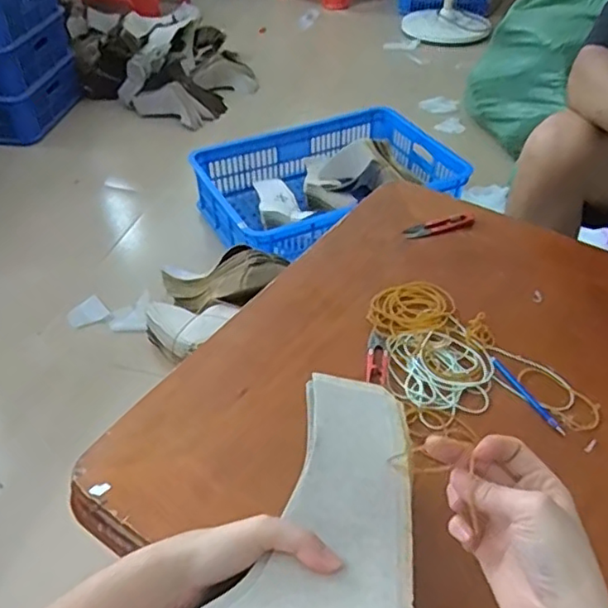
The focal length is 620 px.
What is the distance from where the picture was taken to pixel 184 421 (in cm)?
59.1

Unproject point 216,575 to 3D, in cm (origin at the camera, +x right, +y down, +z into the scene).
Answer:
(-5.4, 16.7, 38.2)

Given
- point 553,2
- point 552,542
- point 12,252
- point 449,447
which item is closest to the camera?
point 552,542

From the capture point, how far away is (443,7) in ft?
8.25

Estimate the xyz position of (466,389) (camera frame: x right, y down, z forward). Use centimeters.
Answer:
(16.3, 8.6, 62.3)

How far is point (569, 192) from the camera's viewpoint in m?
0.91

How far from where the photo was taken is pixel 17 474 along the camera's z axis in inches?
41.47

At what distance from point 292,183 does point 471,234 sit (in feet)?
3.03

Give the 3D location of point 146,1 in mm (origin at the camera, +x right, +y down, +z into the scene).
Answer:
(-635, -1224, 2506)

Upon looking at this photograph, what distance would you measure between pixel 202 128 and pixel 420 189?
1194 millimetres

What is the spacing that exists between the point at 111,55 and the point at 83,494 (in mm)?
1835

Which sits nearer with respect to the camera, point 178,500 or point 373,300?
point 178,500

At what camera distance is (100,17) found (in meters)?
2.07

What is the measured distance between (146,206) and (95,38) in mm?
765

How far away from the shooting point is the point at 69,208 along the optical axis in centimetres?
165.5

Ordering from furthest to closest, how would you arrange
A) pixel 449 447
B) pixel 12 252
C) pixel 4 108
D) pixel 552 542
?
pixel 4 108
pixel 12 252
pixel 449 447
pixel 552 542

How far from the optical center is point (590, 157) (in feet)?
2.88

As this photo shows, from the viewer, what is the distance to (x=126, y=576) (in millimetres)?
363

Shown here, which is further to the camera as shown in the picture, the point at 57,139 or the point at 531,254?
the point at 57,139

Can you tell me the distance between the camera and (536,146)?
890 millimetres

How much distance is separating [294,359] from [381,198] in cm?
32.1

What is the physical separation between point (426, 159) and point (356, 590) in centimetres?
136.4

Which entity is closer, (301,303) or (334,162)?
(301,303)
